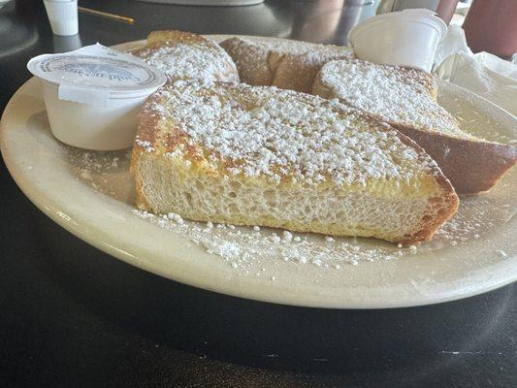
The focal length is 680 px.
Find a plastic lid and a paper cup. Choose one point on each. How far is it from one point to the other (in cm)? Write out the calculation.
Plastic lid: pixel (97, 70), depth ≈ 30.9 cm
Paper cup: pixel (400, 39), depth ≈ 39.6 cm
Difference across the image ≈ 16.0 cm
Depth difference = 39.6 - 30.9 = 8.7 cm
Distance = sqrt(difference across the image^2 + depth difference^2) = sqrt(16.0^2 + 8.7^2) = 18.2 cm
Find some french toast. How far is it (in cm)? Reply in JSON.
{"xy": [285, 163], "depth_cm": 28.3}
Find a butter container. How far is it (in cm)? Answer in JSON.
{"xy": [94, 95], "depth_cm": 29.1}
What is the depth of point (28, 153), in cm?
28.1
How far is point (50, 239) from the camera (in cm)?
27.0
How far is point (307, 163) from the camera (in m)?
0.284
